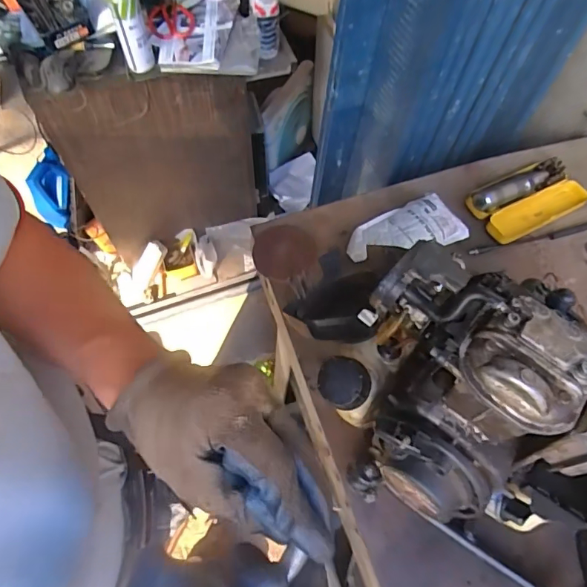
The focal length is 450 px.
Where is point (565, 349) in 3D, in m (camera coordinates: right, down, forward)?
(0.180, 0.034, 0.314)

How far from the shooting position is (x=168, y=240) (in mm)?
1373

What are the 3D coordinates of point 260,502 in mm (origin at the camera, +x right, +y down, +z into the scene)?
(-19, 112, 265)

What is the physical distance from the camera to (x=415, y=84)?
705 mm

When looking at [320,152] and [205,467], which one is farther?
[320,152]

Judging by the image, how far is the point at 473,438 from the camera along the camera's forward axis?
380 mm

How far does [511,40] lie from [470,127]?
0.185m

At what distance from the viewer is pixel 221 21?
2.840ft

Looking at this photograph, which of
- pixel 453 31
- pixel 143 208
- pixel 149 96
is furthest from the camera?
pixel 143 208

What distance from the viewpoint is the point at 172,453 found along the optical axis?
10.43 inches

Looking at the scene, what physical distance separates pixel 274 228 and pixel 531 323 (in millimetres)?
449

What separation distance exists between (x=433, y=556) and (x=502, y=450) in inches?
8.61

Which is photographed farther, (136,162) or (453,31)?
(136,162)

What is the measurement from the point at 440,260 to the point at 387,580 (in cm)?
37.9

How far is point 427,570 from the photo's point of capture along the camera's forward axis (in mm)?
533

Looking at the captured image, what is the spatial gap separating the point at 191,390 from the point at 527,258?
60.7cm

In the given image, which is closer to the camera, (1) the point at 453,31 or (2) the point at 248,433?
(2) the point at 248,433

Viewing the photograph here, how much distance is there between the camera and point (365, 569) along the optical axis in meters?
0.944

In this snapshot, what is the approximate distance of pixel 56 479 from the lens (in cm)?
29.1

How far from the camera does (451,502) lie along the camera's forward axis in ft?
1.302

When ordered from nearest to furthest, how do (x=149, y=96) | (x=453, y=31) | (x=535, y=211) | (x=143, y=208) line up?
(x=453, y=31) → (x=535, y=211) → (x=149, y=96) → (x=143, y=208)

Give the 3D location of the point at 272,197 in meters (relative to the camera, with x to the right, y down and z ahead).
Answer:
(-0.069, -0.311, 1.408)

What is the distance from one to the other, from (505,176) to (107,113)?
766 millimetres
